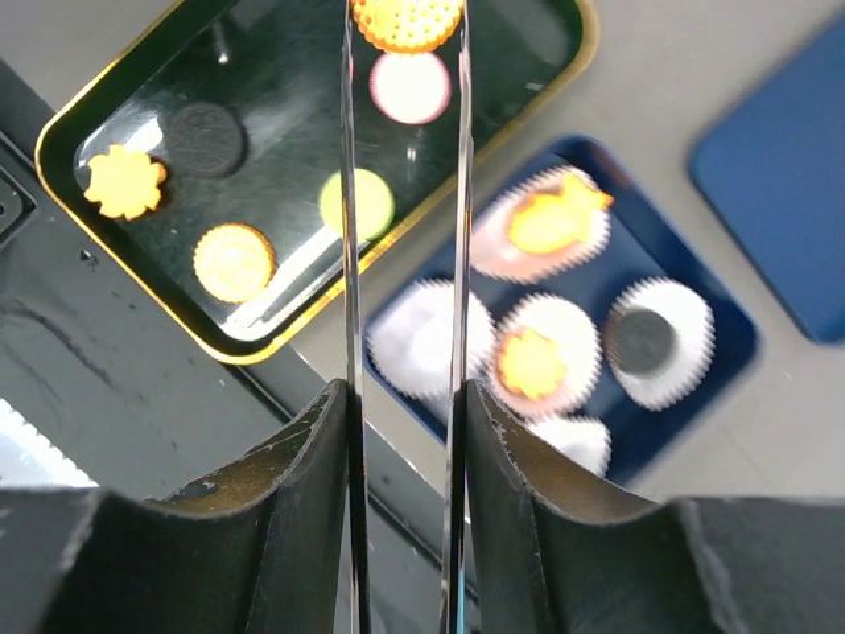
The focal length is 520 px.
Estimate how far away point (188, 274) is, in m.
0.329
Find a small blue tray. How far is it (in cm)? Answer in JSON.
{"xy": [643, 250], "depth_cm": 35.2}
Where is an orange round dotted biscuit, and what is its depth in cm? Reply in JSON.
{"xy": [233, 256], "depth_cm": 31.9}
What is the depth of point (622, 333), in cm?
34.5
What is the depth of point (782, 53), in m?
0.348
